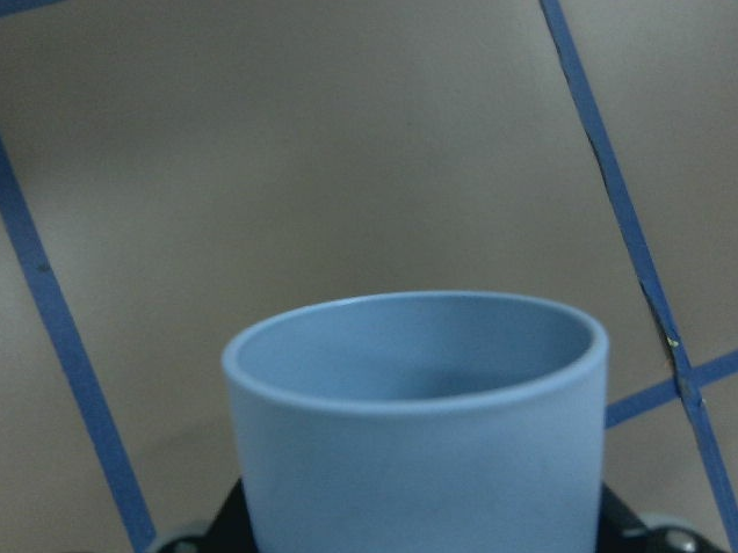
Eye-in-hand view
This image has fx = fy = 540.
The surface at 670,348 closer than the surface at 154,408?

Nope

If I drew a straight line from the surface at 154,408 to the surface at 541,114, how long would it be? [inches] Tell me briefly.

Roughly 8.3 inches in a straight line.

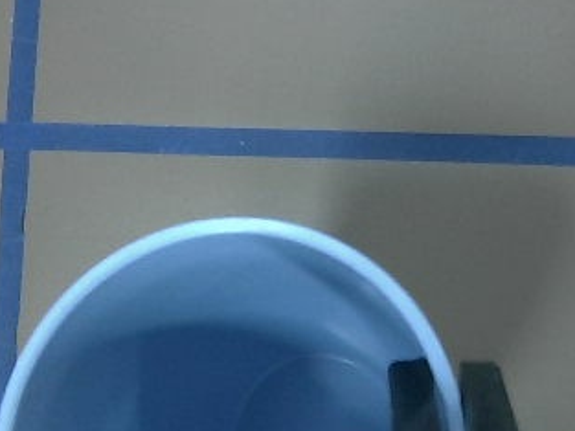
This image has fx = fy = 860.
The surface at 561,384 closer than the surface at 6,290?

Yep

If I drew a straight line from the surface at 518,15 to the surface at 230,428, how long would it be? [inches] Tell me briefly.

Roughly 6.3 inches in a straight line.

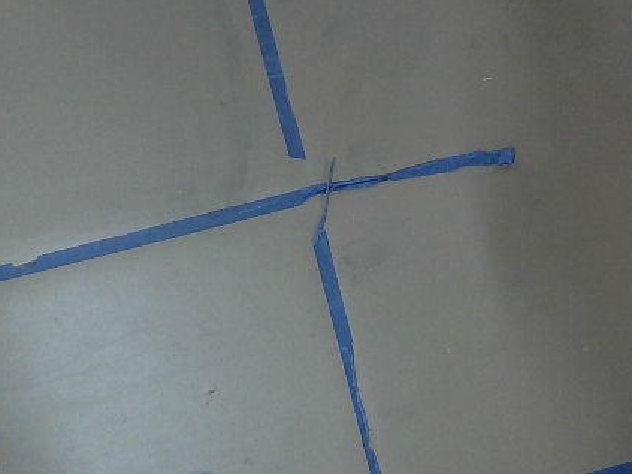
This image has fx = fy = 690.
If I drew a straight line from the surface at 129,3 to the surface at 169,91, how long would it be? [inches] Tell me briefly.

Roughly 2.2 inches in a straight line.

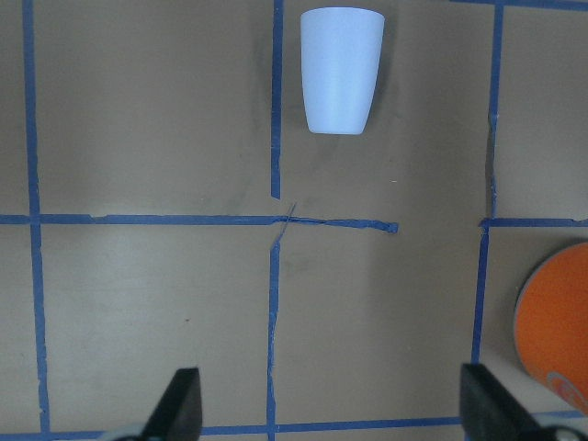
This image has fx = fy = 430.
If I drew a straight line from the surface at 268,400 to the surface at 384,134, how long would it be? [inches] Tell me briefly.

Roughly 12.7 inches in a straight line.

